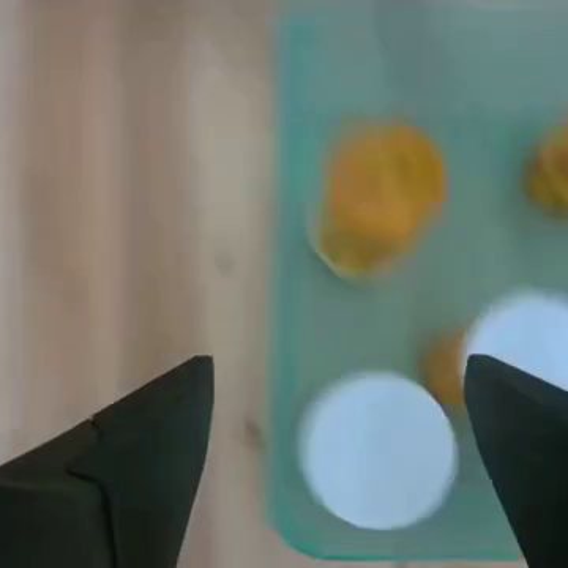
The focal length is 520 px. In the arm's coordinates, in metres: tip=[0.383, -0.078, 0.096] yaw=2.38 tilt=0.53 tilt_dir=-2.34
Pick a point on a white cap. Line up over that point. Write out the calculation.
White cap: pixel (376, 444)
Going straight down, the gripper lands at: (315, 375)
Error right in the image: about 0.015 m
Error up in the image: about -0.020 m
Image right, in the arm's axes = (cos(yaw), sin(yaw)) = (cos(2.38), sin(2.38)) = (-0.724, 0.690)
Image up, in the arm's axes = (-sin(yaw), cos(yaw)) = (-0.690, -0.724)
Move = error right * image right + error up * image up = 0.015 * (-0.724, 0.690) + (-0.020) * (-0.690, -0.724) = (0.003, 0.025) m
Goal = tip + move = (0.383, -0.078) + (0.003, 0.025) = (0.386, -0.053) m
Distance to move = sqrt(0.003^2 + 0.025^2) = 0.025 m
Already lined up (within 0.02 m)? 0.025 >= 0.02, so no
